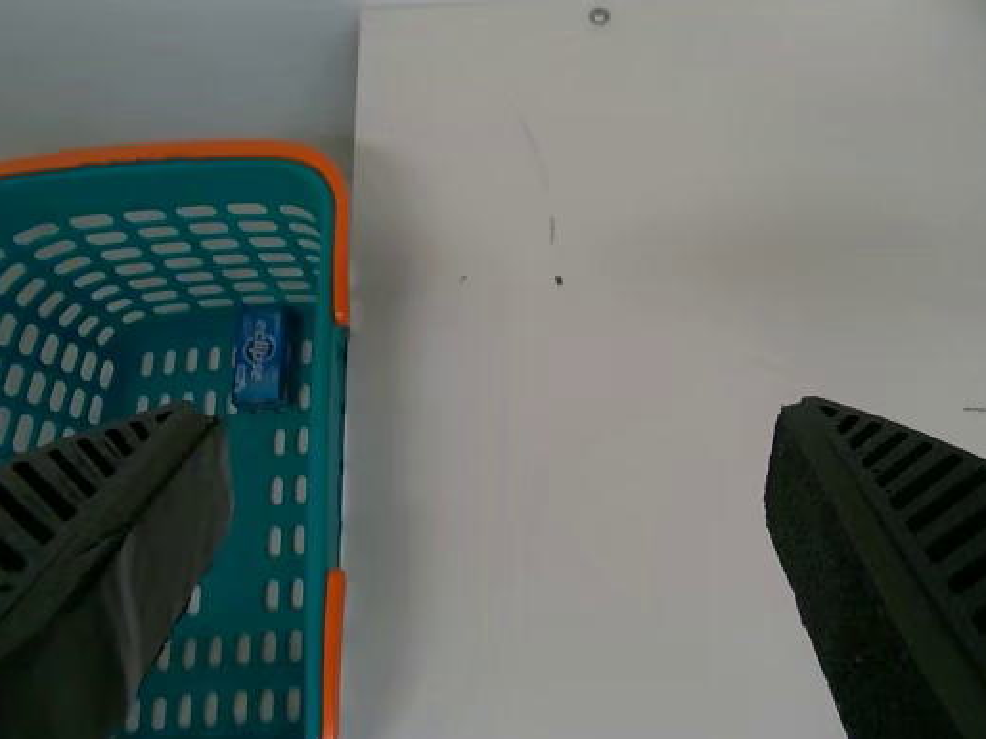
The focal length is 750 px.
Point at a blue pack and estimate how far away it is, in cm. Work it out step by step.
Pixel: (263, 339)
Edges: (257, 408), (264, 308)
Apparent span = √((264 − 257)² + (408 − 308)²) = 100 px
True span ≈ 7.8 cm
Distance = focal length × true span ÷ apparent span = 750 × 7.8 ÷ 100 = 58.5 cm
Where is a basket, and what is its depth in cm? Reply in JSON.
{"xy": [100, 270], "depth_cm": 51.8}
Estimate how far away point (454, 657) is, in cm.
38.4
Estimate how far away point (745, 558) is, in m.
0.399
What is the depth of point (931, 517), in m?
0.086
